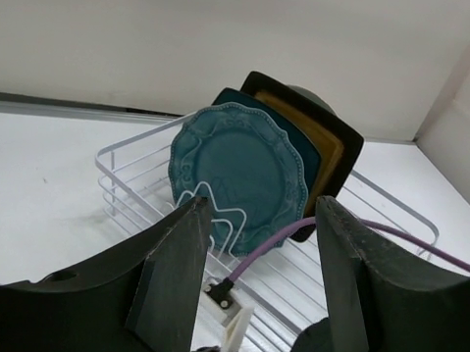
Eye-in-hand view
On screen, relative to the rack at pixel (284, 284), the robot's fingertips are higher.
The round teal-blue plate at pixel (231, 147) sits 34.9 centimeters from the gripper's fingertips.
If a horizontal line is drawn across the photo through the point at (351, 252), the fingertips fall above it.
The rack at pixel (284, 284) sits 42.1 centimeters from the gripper's fingertips.
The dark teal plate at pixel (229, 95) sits 37.8 centimeters from the gripper's fingertips.
